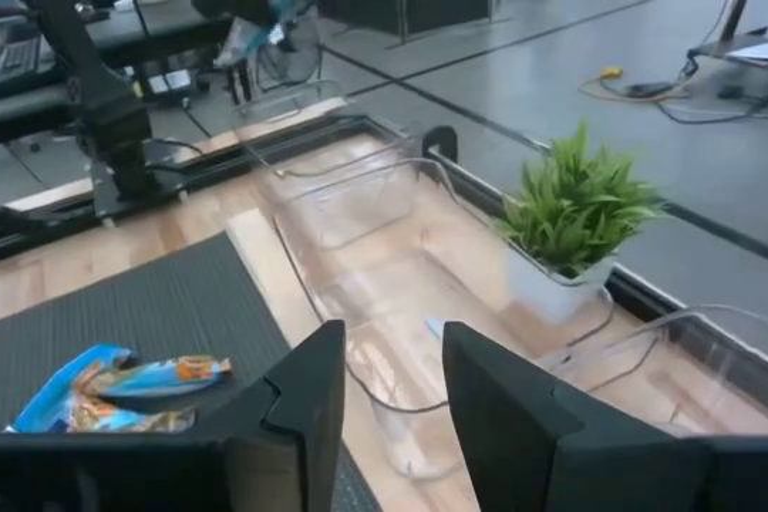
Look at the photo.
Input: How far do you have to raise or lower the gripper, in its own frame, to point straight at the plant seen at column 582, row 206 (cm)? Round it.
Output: It's 3 centimetres down.
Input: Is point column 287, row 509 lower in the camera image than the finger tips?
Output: Yes.
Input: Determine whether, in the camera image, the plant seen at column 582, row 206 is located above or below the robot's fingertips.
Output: In the camera image, the plant seen at column 582, row 206 is above the robot's fingertips.
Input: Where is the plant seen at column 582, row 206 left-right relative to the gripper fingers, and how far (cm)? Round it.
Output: Approximately 16 centimetres to the right.
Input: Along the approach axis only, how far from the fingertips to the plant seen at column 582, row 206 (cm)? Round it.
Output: It's 24 centimetres.
